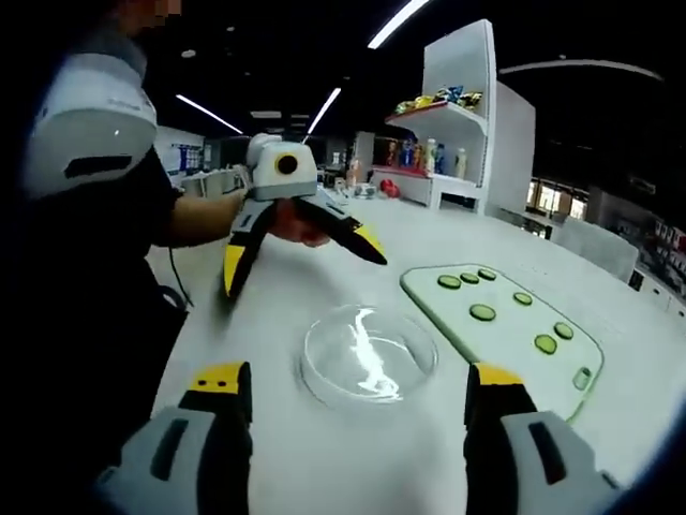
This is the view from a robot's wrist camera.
**Question:** Find the distance between the dish located at <368, 356> and the camera. (in centimetres) Tell me briefly.
**Answer:** 17.5cm or so.

**Question:** Nearer to camera: the board located at <504, 333>, or the spot at pixel <437, 199>? Tell me briefly.
**Answer:** That would be the board located at <504, 333>.

**Question:** Depth estimate for the spot at pixel <372, 380>, please. (in centimetres) Tell me briefly.
**Answer:** Approximately 15.2cm.

**Question:** what is the distance from camera to the spot at pixel <351, 145> minus the distance to the spot at pixel <295, 162>
(in centimetres) Tell me briefly.
**Answer:** Depth difference is 614.0cm.

**Question:** what depth is the spot at pixel <523, 201> at
(in centimetres) Tell me briefly.
**Answer:** I'd estimate 270.0cm.

